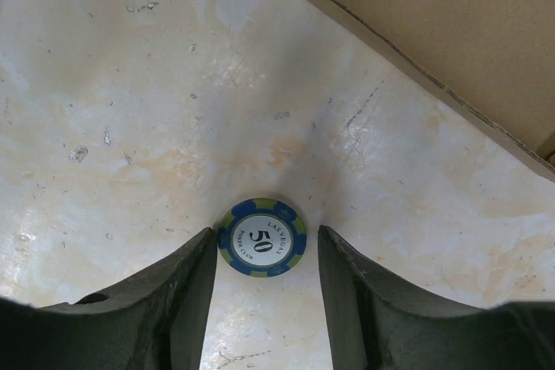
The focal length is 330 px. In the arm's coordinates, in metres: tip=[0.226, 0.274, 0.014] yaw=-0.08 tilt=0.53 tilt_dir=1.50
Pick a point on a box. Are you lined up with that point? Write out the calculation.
Box: pixel (503, 57)
Going straight down, the gripper lands at: (267, 233)
Error right in the image: about 0.086 m
Error up in the image: about 0.073 m
Image right, in the arm's axes = (cos(yaw), sin(yaw)) = (cos(-0.08), sin(-0.08)) = (0.997, -0.080)
Image up, in the arm's axes = (-sin(yaw), cos(yaw)) = (0.080, 0.997)
Move = error right * image right + error up * image up = 0.086 * (0.997, -0.080) + 0.073 * (0.080, 0.997) = (0.092, 0.066) m
New position = tip + move = (0.226, 0.274) + (0.092, 0.066) = (0.318, 0.340) m
Length of the move = sqrt(0.092^2 + 0.066^2) = 0.113 m
Lined up (within 0.02 m)? 0.113 >= 0.02, so no
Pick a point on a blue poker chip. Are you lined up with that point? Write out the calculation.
Blue poker chip: pixel (260, 231)
Going straight down, the gripper lands at: (267, 233)
Error right in the image: about -0.003 m
Error up in the image: about 0.003 m
Image right, in the arm's axes = (cos(yaw), sin(yaw)) = (cos(-0.08), sin(-0.08)) = (0.997, -0.080)
Image up, in the arm's axes = (-sin(yaw), cos(yaw)) = (0.080, 0.997)
Move = error right * image right + error up * image up = -0.003 * (0.997, -0.080) + 0.003 * (0.080, 0.997) = (-0.003, 0.003) m
New position = tip + move = (0.226, 0.274) + (-0.003, 0.003) = (0.223, 0.277) m
Length of the move = sqrt((-0.003)^2 + 0.003^2) = 0.004 m
Lined up (within 0.02 m)? 0.004 < 0.02, so yes
